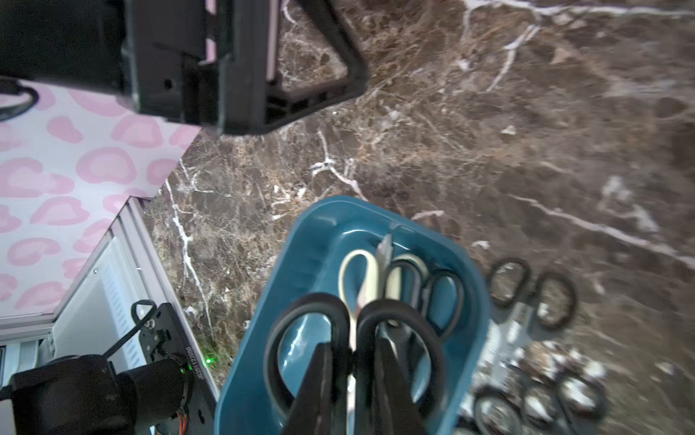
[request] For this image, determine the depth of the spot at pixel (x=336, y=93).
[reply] ~117mm
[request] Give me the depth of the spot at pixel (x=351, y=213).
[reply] ~228mm
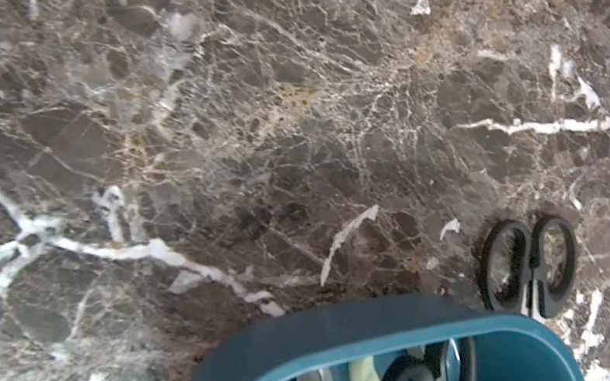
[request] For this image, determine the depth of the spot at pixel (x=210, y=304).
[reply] ~224mm
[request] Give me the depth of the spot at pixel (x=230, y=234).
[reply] ~223mm
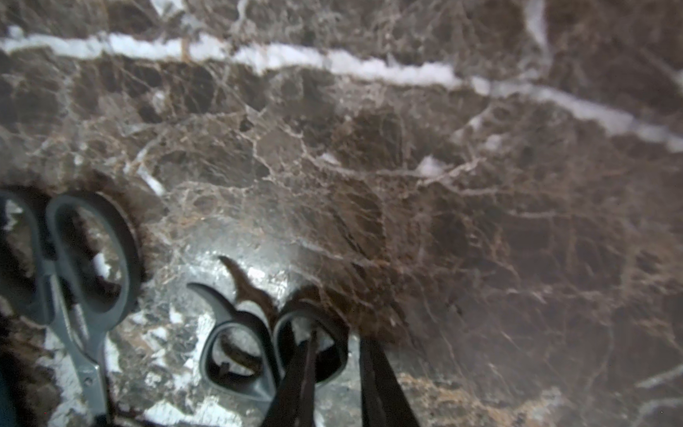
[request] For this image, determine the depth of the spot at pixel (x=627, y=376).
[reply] ~98mm
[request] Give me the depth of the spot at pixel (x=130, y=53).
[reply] ~78mm
